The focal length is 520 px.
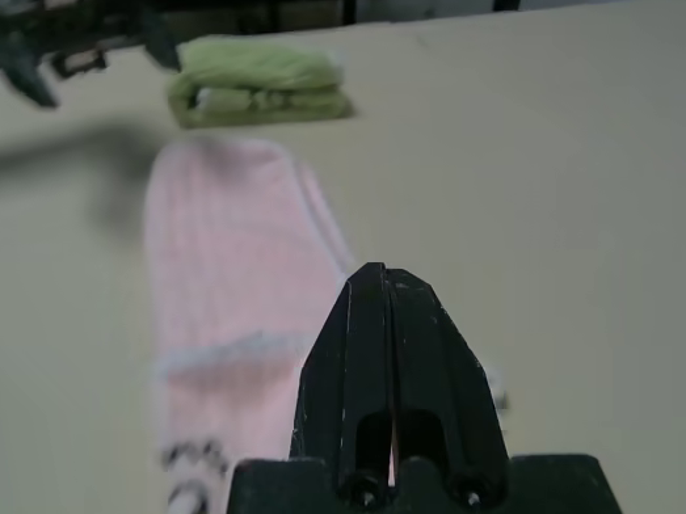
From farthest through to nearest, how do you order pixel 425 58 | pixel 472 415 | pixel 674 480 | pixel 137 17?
pixel 425 58 → pixel 137 17 → pixel 674 480 → pixel 472 415

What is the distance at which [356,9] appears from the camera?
4.019ft

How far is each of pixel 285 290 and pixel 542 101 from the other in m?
0.41

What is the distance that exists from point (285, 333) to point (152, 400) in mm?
70

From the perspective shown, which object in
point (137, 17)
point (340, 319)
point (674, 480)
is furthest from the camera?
point (137, 17)

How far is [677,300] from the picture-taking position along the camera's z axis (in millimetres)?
323

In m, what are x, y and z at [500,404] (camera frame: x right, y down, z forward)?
(0.076, 0.072, 0.256)

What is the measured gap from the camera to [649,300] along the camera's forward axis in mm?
321

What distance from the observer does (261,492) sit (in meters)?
0.06

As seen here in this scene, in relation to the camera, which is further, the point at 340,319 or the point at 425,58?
the point at 425,58

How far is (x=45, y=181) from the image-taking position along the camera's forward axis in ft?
1.29

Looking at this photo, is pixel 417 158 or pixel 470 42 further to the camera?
pixel 470 42

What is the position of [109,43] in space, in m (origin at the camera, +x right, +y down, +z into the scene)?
(-0.163, -0.149, 0.350)

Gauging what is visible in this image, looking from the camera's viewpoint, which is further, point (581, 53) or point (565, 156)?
point (581, 53)

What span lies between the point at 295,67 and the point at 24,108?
27.4 cm

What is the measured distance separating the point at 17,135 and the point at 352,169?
0.30 meters

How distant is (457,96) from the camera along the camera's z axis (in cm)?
56.2

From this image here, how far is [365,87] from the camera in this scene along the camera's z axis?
1.867ft

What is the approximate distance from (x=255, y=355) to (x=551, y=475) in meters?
0.19

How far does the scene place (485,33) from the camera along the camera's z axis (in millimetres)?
760

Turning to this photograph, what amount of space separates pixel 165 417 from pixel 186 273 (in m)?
0.10

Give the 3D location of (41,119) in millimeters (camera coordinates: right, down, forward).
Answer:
(-288, -131, 478)

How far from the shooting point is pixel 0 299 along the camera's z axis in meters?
0.29
